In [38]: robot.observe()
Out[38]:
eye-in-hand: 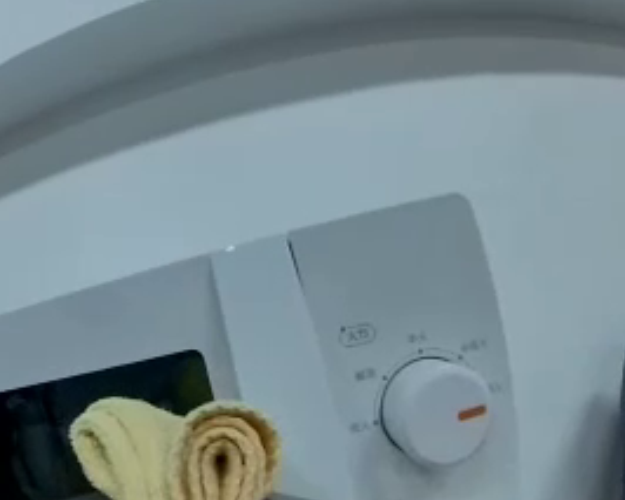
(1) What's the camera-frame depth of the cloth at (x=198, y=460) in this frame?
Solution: About 7.6cm
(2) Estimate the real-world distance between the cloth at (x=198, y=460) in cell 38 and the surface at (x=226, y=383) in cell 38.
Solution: About 5.4cm
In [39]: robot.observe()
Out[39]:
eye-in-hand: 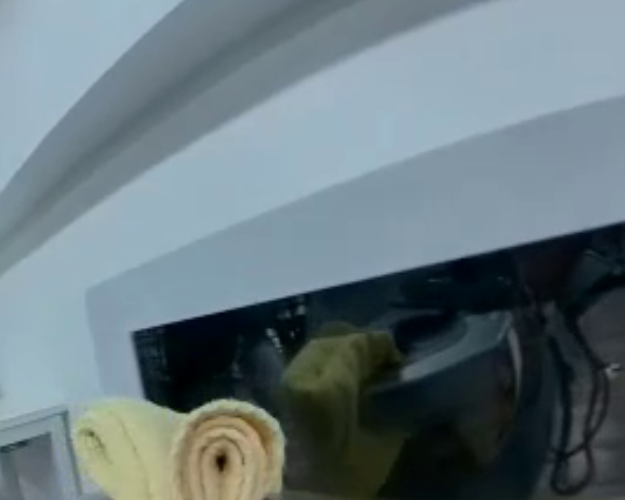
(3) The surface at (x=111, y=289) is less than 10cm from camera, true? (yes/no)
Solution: No
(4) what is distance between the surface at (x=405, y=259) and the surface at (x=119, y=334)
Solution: About 16.4cm
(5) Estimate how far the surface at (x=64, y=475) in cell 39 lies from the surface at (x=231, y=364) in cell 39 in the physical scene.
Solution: About 118.7cm
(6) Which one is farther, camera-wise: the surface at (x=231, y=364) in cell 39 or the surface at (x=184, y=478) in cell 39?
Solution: The surface at (x=231, y=364) in cell 39
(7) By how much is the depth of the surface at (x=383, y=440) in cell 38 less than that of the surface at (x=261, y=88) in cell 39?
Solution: 54.6cm
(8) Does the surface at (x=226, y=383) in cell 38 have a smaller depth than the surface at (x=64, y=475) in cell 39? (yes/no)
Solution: Yes
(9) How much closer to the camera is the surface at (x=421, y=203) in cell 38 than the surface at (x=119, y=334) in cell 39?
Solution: 3.0cm
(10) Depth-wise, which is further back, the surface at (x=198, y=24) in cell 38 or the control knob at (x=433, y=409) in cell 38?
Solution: The surface at (x=198, y=24) in cell 38
